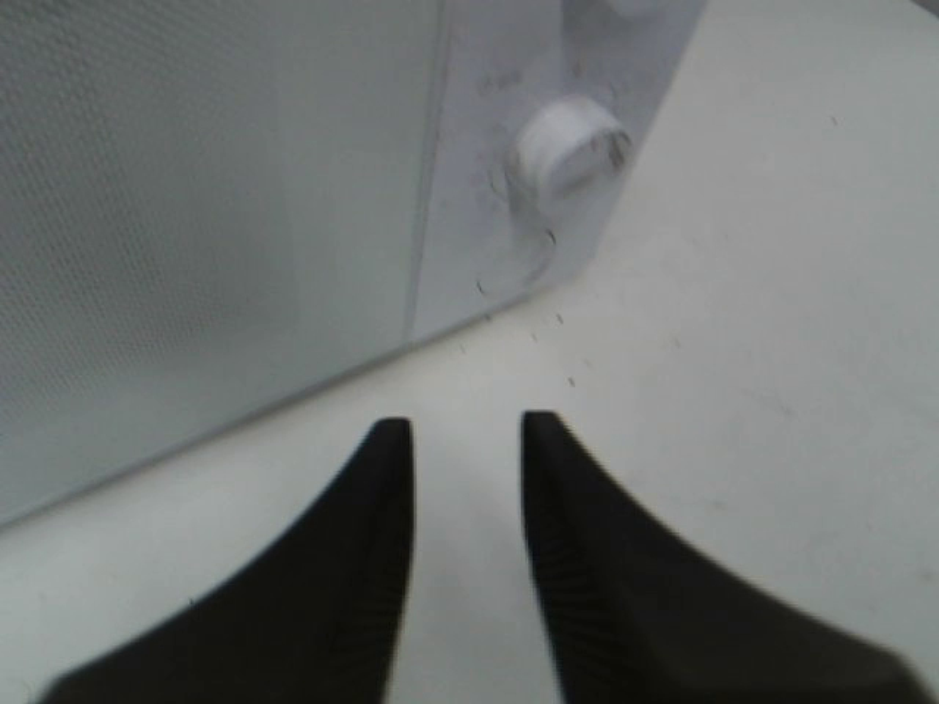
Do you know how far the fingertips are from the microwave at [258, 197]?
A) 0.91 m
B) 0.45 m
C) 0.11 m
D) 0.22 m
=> C
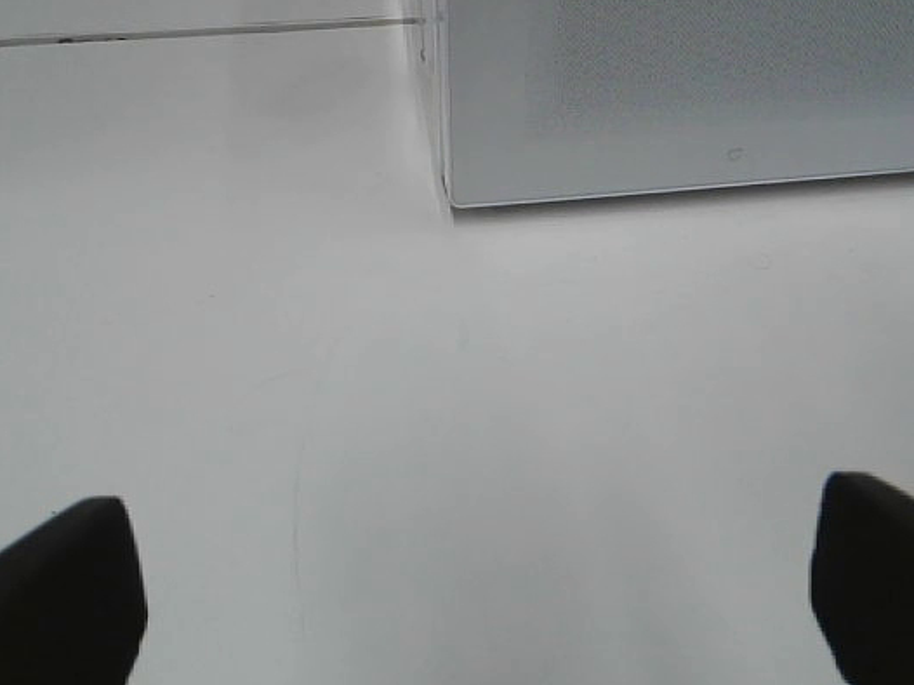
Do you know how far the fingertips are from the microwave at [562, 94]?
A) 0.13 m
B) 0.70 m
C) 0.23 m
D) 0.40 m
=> D
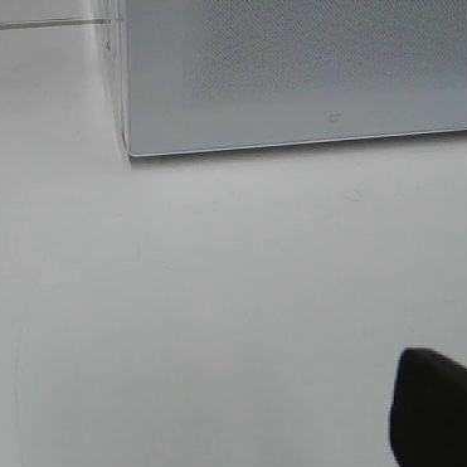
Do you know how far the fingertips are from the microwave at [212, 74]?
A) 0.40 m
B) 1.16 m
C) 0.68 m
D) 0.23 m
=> A
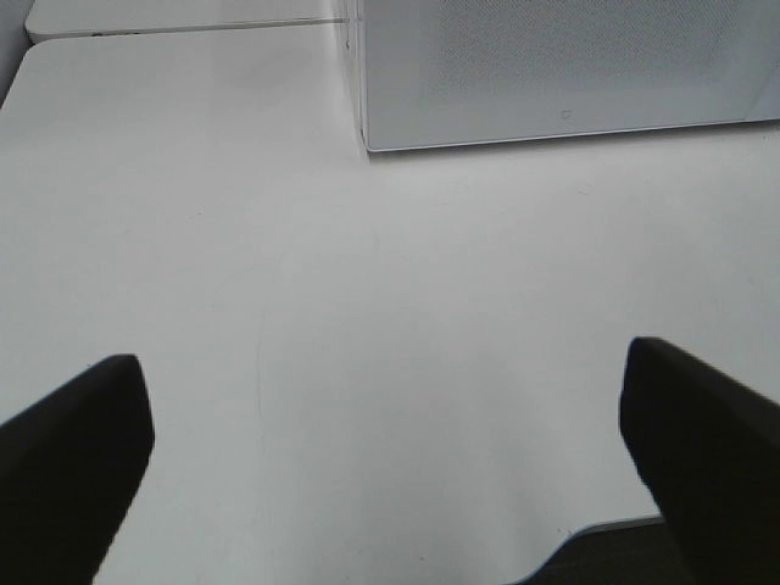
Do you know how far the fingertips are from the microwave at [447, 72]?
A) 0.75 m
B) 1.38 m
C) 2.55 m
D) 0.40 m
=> D
